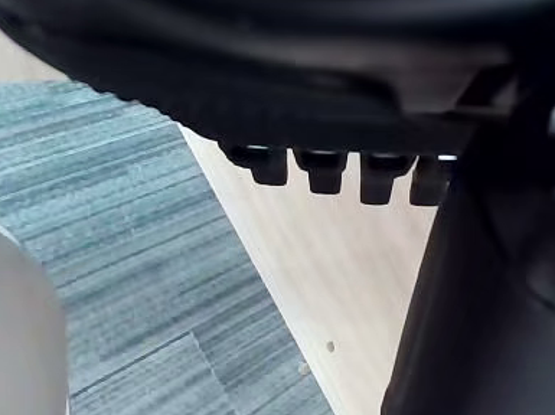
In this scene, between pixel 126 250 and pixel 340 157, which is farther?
pixel 126 250

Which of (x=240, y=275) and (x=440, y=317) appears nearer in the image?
(x=440, y=317)

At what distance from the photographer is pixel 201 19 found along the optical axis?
0.048m

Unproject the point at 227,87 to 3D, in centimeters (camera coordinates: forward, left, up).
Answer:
(5.6, 0.6, 1.4)

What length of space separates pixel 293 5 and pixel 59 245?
23.17 inches

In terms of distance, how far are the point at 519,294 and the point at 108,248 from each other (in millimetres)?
595

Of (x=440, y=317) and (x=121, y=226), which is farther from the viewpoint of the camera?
(x=121, y=226)

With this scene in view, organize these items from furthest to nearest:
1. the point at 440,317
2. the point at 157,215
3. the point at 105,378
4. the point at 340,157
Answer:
1. the point at 157,215
2. the point at 105,378
3. the point at 340,157
4. the point at 440,317

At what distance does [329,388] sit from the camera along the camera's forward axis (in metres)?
0.594

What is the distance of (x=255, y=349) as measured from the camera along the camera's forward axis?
606 mm

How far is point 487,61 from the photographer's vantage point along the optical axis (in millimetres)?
47

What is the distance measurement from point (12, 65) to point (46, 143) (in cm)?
10.5

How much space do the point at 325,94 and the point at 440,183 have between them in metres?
0.065

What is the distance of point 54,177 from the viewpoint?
585mm

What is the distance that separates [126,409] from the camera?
1.794ft

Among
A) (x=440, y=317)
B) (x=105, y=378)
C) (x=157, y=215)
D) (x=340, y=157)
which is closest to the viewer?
(x=440, y=317)

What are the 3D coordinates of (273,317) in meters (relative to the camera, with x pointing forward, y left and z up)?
(0.623, 0.007, -0.159)

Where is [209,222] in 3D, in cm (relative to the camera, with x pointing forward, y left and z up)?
(62.6, 9.2, -2.2)

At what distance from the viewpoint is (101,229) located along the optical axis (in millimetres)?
587

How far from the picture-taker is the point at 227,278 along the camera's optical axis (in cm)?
61.6

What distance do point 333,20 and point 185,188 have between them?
0.597m

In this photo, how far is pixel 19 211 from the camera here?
567mm

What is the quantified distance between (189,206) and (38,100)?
0.211 metres
